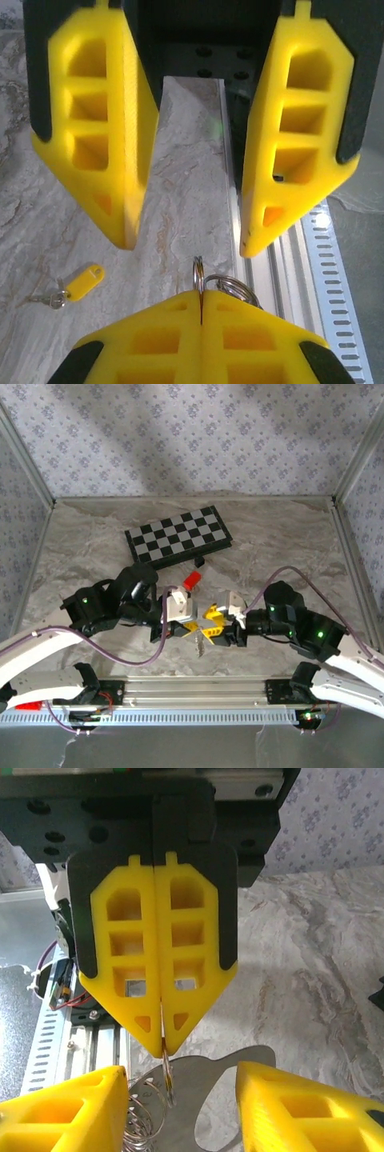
Q: Calculate the distance from the spot at pixel (35, 1111) to the spot at pixel (58, 900). (Unit: centimeters)
A: It's about 34.6 centimeters.
Q: Depth reading at the spot at pixel (35, 1111)? (Unit: centimeters)
A: Depth: 6.7 centimeters.
Q: What's the camera depth reading for the spot at pixel (195, 1004)? (Unit: centimeters)
A: Depth: 10.0 centimeters.
Q: Guess how far the spot at pixel (0, 780) is from the lens. (Unit: centimeters)
A: Looks like 8.8 centimeters.
Q: Which of the two, the spot at pixel (63, 964) or the spot at pixel (380, 892), is further from the camera?
A: The spot at pixel (380, 892) is further away.
Q: Say whether the spot at pixel (161, 973) sits closer to the lens than the spot at pixel (58, 900) does.
A: yes
Q: distance from the spot at pixel (0, 780) to the spot at pixel (161, 973)? (Unit: centimeters)
A: 7.4 centimeters or so.
